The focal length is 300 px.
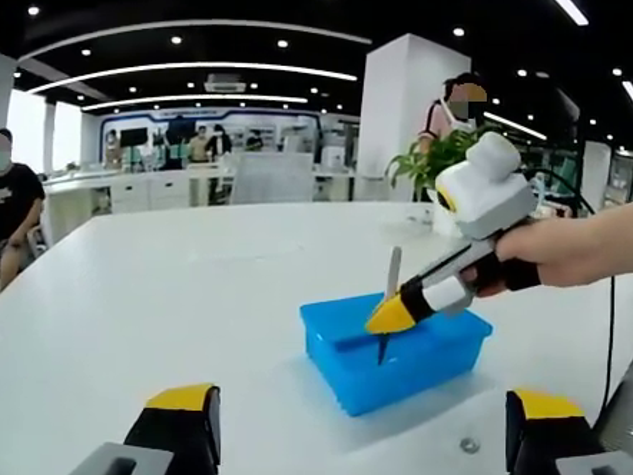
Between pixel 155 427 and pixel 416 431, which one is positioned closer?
pixel 155 427

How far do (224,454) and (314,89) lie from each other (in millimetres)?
5323

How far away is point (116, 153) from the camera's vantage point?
4099 mm

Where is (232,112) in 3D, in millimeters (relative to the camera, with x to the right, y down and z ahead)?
(-1512, -2145, 4805)

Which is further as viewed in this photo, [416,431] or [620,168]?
[620,168]

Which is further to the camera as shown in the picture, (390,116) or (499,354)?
(390,116)

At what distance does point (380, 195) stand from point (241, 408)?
3.08m

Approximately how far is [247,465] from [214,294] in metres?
0.30

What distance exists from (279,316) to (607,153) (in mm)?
5871

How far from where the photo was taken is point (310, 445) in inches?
7.80

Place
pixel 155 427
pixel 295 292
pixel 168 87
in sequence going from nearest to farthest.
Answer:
pixel 155 427
pixel 295 292
pixel 168 87

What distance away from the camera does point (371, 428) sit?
214mm

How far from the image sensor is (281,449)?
0.633ft

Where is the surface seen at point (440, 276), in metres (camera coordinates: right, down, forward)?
(0.096, 0.031, 0.221)

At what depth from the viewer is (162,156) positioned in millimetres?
4519

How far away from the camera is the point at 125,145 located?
4.12 meters

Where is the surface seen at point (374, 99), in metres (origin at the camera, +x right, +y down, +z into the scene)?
(0.634, -1.635, 3.258)

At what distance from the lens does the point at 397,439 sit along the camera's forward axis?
19.9 centimetres

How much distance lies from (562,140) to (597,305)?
5.457ft

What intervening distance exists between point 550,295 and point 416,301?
41.2cm

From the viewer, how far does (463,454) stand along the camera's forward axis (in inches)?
6.84

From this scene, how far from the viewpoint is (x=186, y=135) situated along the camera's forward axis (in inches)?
186.54

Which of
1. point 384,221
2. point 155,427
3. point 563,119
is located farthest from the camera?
point 563,119
